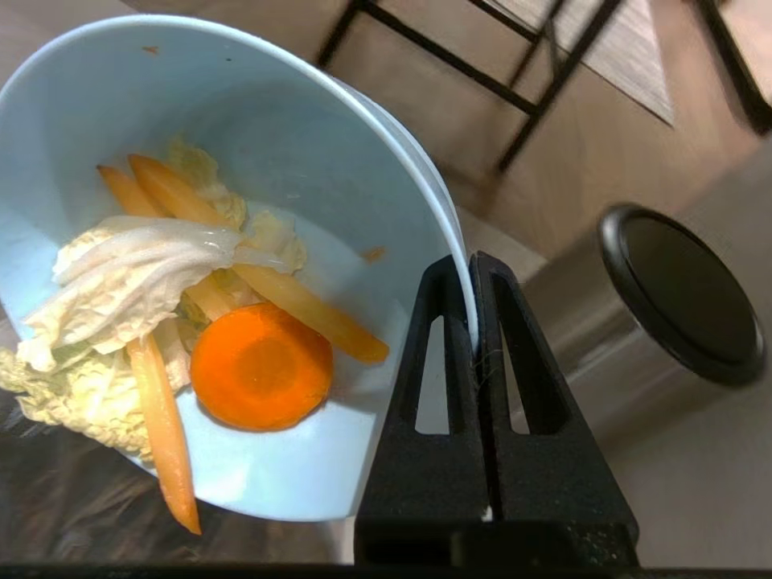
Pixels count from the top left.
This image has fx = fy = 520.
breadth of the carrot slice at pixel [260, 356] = 0.044 m
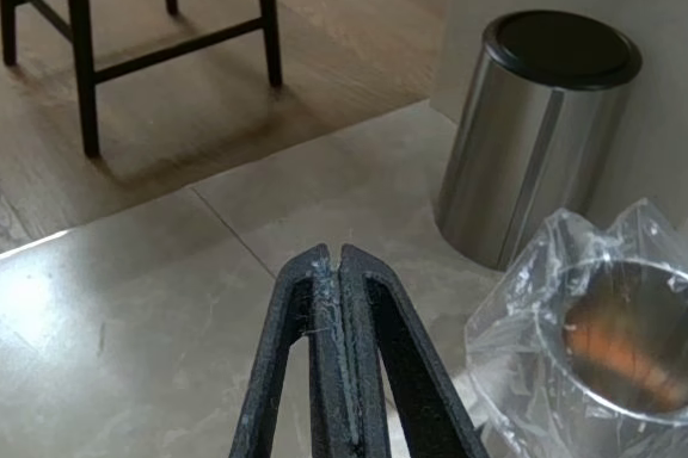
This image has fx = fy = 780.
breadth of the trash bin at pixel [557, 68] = 0.197 m
